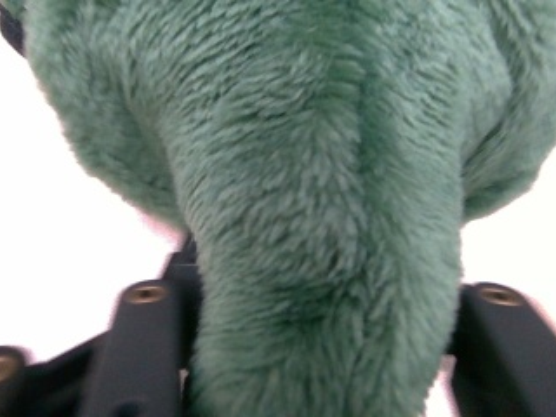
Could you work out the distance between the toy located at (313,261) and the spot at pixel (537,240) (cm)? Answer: around 10.4 centimeters
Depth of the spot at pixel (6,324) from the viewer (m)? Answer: around 0.105 meters
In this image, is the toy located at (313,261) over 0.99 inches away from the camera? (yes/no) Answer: yes
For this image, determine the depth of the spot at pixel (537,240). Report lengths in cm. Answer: around 12.5 centimeters
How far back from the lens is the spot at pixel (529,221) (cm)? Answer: around 12.7 centimeters
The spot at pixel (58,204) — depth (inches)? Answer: around 4.6 inches
